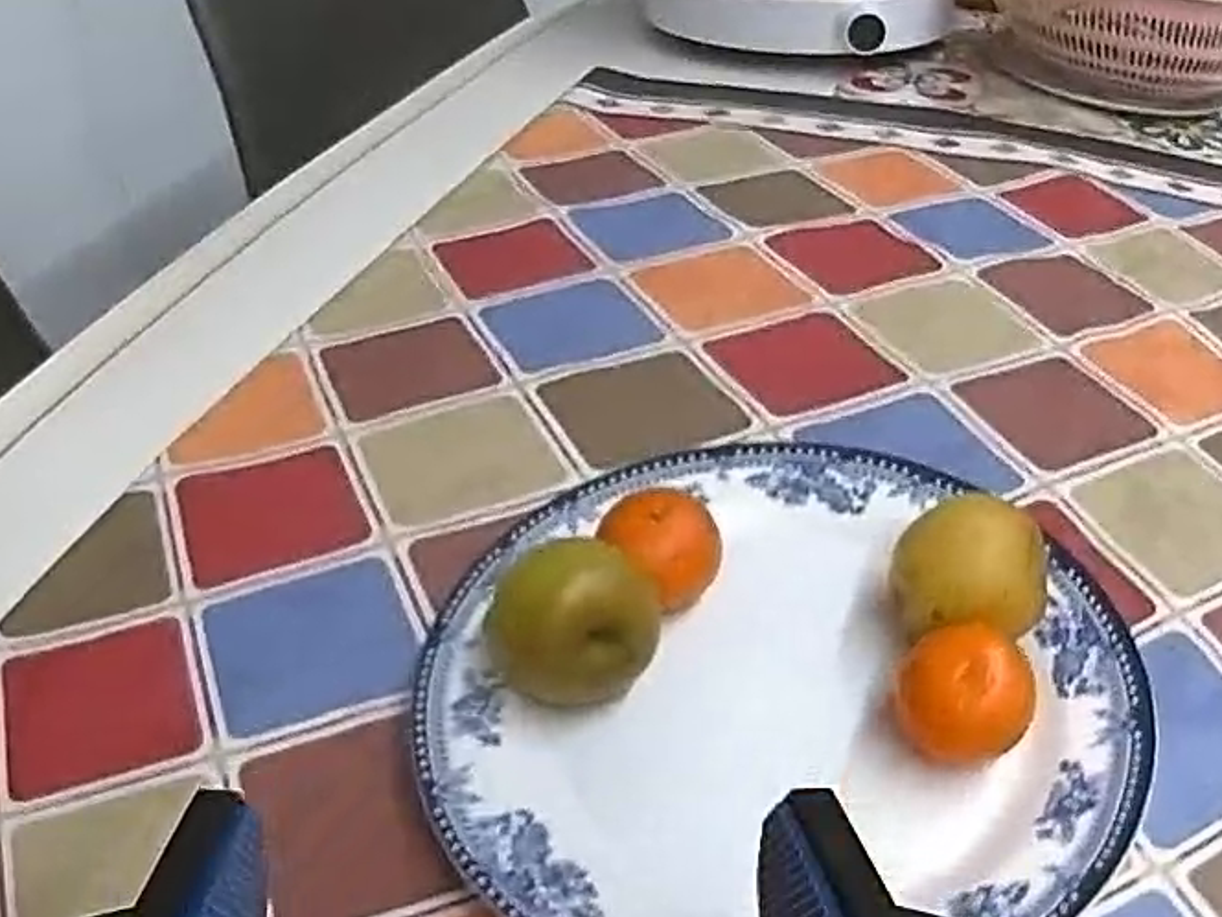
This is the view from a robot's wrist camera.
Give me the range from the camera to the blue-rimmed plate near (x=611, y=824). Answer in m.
0.296 m
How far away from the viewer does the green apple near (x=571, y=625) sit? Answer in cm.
30.9 cm
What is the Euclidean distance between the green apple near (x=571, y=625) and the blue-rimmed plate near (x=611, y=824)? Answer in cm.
5.5 cm
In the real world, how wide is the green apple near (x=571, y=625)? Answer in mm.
49 mm
